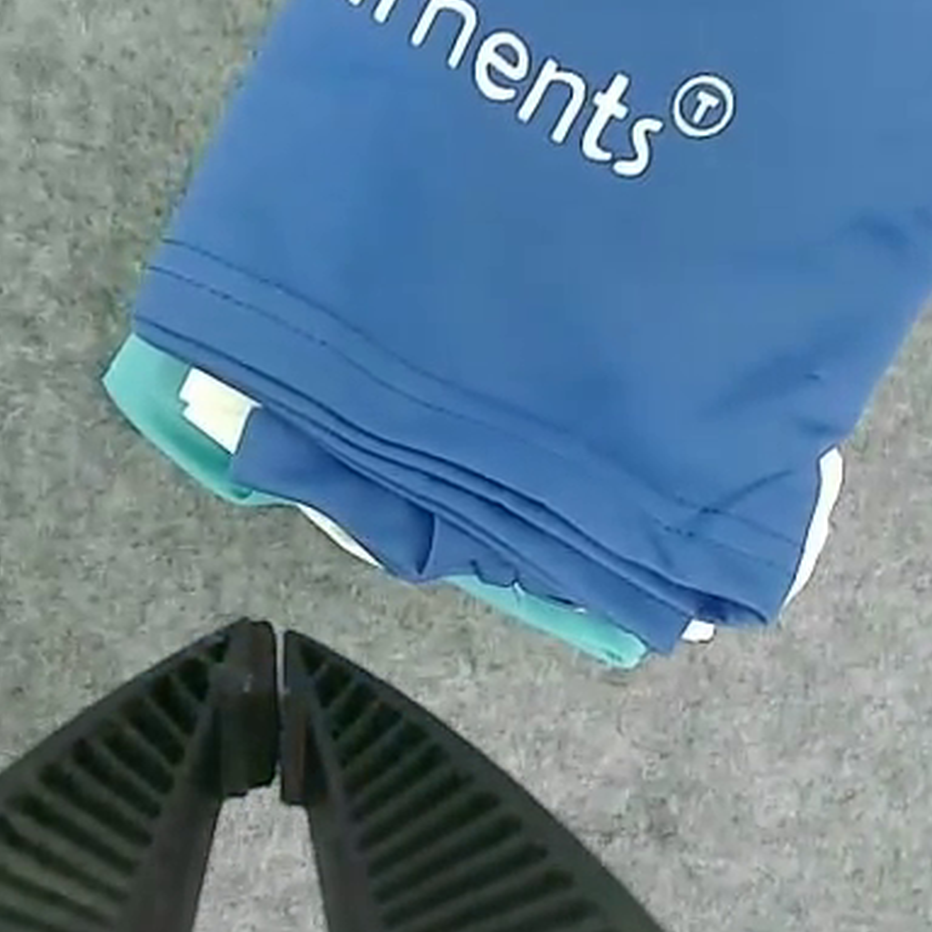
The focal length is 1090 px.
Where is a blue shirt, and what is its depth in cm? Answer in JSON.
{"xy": [624, 258], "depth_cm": 23.0}
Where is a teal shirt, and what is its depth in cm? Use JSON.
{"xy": [151, 389], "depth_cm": 24.4}
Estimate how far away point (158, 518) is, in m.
0.271
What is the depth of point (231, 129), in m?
0.219
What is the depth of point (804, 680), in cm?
33.6
